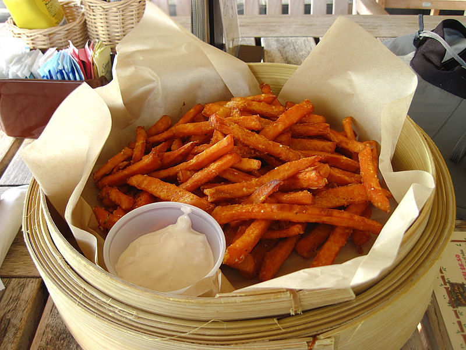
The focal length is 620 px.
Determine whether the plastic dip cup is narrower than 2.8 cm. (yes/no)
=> no
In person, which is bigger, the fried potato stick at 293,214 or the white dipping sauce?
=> fried potato stick
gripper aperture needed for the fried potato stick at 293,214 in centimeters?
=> 0.9
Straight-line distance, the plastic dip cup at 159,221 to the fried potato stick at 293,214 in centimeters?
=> 7.8
